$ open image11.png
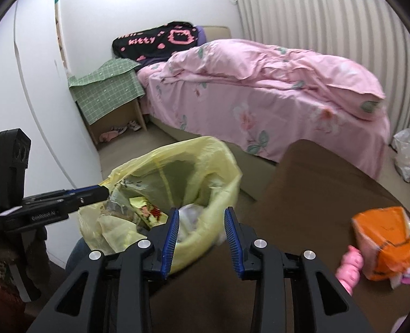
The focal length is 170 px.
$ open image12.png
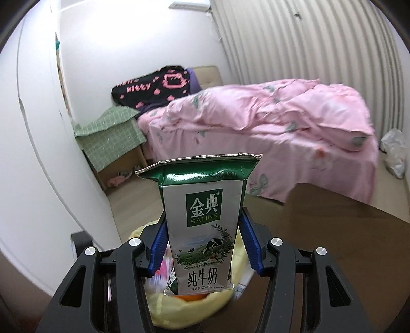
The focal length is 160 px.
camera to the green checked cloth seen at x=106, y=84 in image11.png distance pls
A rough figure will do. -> Approximately 1.17m
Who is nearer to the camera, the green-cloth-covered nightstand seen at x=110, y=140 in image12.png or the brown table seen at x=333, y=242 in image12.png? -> The brown table
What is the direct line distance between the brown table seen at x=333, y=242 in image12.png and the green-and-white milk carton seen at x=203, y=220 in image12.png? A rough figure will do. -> Approximately 0.27m
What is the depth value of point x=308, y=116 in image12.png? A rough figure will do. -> Approximately 0.37m
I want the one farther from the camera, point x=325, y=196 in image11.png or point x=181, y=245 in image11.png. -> Point x=325, y=196 in image11.png
